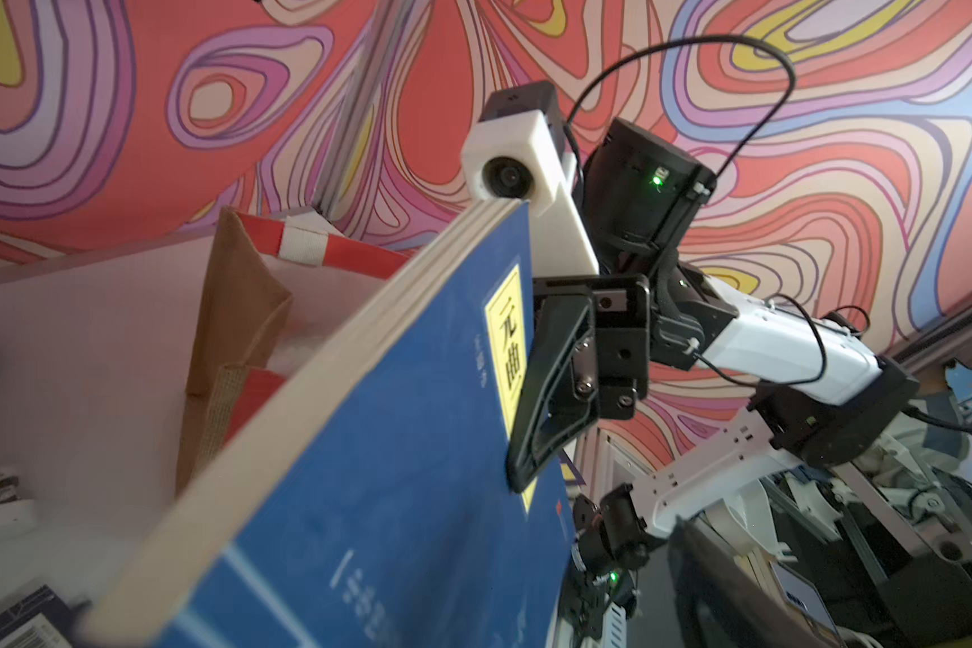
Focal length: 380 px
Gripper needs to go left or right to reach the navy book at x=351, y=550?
left
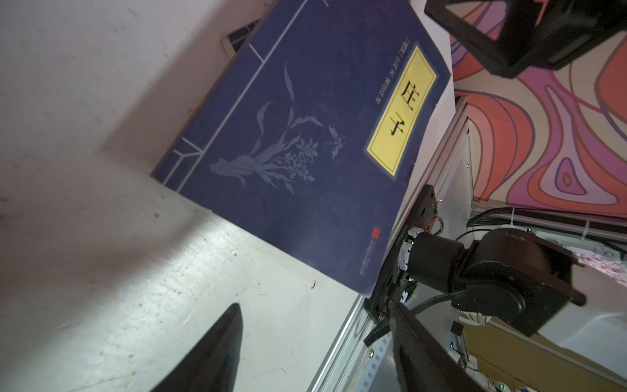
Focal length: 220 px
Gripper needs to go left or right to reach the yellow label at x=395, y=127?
right
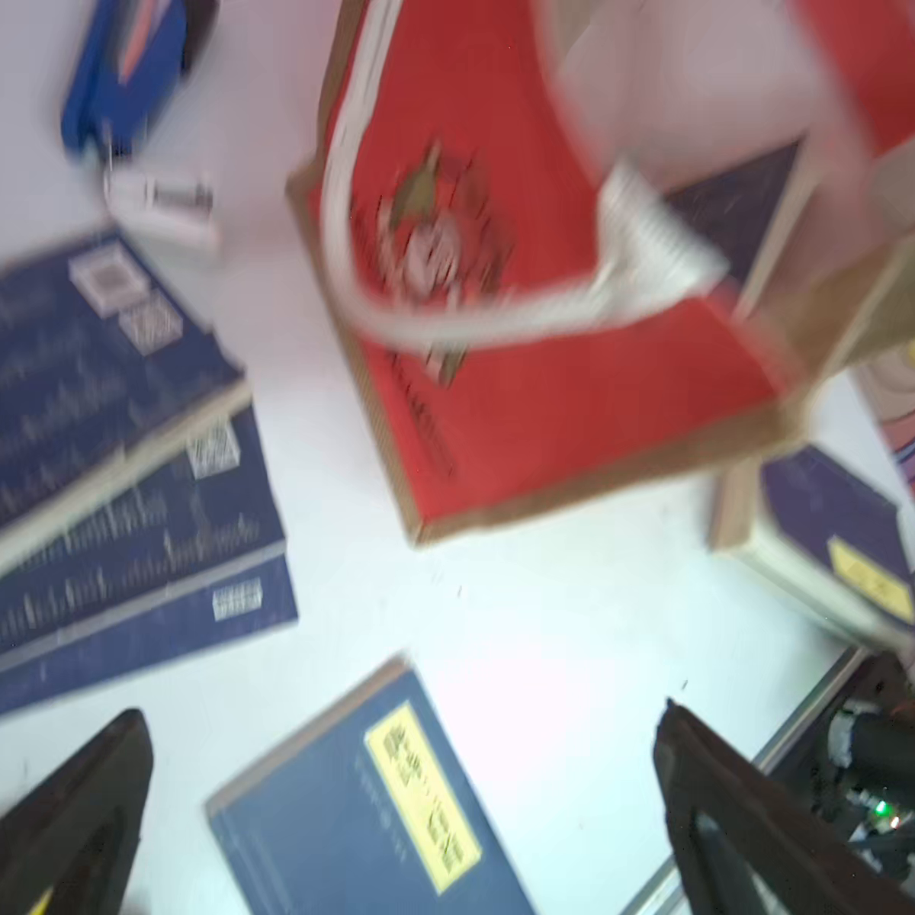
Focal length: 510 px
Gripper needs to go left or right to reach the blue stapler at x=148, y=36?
left
